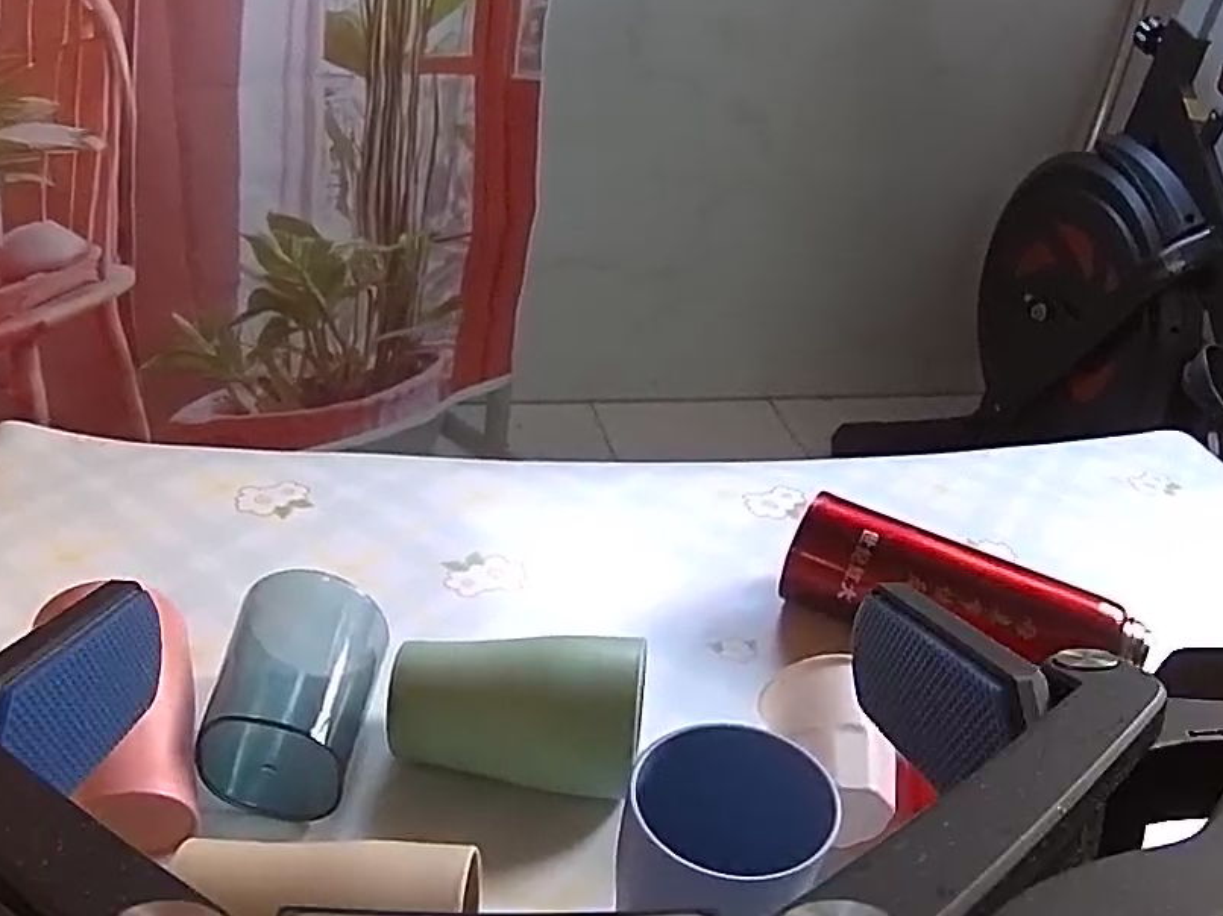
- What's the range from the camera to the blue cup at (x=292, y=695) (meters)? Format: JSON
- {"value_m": 0.417}
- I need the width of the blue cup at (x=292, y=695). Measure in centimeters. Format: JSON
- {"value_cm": 6.0}
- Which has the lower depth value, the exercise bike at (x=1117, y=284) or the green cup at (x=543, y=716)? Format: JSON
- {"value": "green cup"}
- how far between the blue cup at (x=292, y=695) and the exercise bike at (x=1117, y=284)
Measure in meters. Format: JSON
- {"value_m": 1.263}
